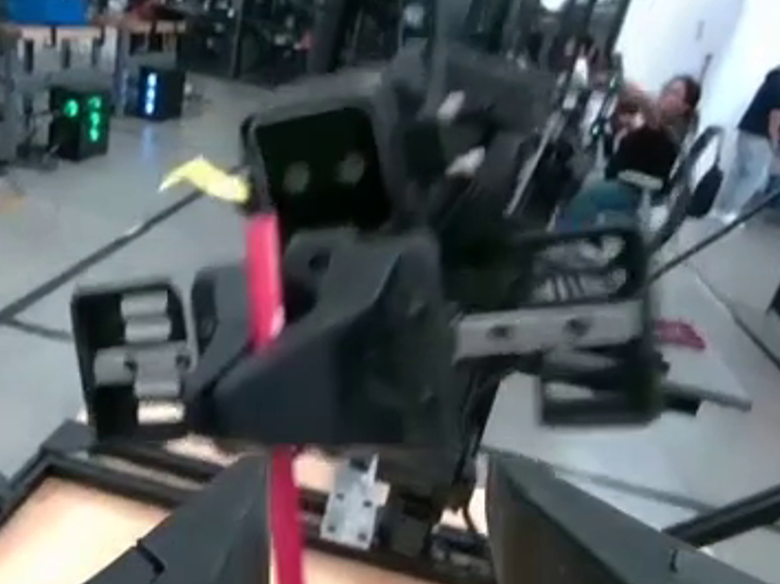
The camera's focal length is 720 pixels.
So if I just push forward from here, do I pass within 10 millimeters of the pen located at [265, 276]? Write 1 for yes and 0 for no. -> 0
